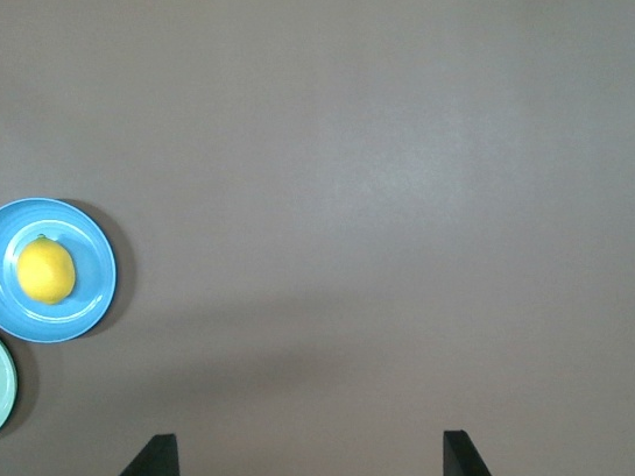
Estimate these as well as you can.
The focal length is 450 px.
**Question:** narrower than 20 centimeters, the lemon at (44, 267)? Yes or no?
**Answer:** yes

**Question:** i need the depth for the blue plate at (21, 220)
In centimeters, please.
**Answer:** 60.5 centimeters, roughly.

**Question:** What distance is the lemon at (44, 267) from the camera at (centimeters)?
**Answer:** The lemon at (44, 267) sits about 56.9 centimeters away.

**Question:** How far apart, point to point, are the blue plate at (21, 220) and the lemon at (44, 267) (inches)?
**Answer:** Straight line: 3.6 inches.

